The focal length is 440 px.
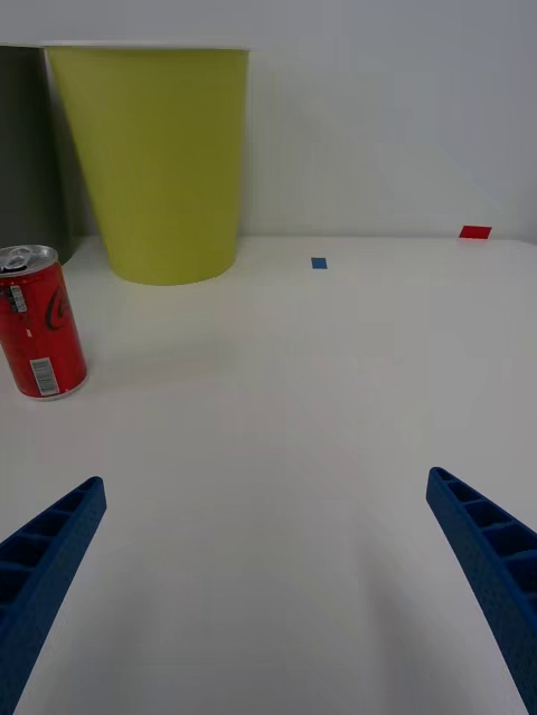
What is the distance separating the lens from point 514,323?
44.5 cm

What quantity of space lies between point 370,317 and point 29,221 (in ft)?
1.28

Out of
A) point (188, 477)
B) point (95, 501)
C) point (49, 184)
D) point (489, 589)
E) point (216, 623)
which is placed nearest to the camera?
point (489, 589)

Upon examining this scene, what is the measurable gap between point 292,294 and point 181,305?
0.402 ft

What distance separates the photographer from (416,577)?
221 mm

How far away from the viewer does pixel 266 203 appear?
633 millimetres

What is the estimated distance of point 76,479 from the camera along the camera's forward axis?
0.27 metres

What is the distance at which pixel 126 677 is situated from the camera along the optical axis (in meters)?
0.18

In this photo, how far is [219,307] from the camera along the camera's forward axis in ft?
1.52

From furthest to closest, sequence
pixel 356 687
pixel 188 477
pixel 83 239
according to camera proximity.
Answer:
pixel 83 239 → pixel 188 477 → pixel 356 687

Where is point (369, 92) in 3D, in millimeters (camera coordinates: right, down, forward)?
(134, -342, 553)

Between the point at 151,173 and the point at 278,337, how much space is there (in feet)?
0.67

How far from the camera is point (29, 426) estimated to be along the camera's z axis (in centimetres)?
30.9

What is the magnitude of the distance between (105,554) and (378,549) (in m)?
0.14

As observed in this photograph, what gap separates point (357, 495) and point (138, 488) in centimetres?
13.2

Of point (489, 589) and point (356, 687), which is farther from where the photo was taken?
point (356, 687)

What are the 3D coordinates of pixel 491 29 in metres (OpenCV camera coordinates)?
(0.271, -0.395, 0.518)

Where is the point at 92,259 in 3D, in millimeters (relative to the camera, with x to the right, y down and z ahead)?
(-223, -131, 568)

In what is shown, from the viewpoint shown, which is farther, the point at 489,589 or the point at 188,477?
the point at 188,477

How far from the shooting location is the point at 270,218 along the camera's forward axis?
645 mm

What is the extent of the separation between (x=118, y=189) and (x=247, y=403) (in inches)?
10.60

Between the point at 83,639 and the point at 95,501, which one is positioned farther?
the point at 83,639

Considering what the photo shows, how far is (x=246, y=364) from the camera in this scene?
37.6 cm
